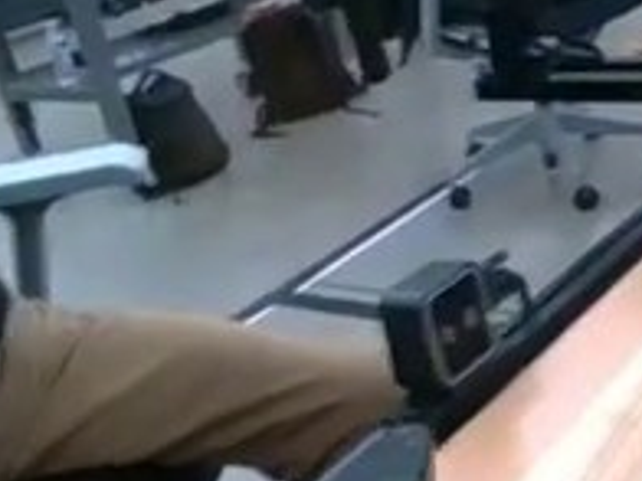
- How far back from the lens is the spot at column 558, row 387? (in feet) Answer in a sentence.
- The spot at column 558, row 387 lies at roughly 1.5 feet from the camera.
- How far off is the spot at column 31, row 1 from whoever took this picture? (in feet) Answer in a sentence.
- In camera coordinates, the spot at column 31, row 1 has a depth of 12.5 feet.
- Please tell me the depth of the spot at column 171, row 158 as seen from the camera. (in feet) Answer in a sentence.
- Relative to the camera, the spot at column 171, row 158 sits at a depth of 12.5 feet.
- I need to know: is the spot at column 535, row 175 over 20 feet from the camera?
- nope
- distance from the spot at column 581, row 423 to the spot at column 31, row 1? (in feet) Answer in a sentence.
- The spot at column 581, row 423 and the spot at column 31, row 1 are 11.9 feet apart.
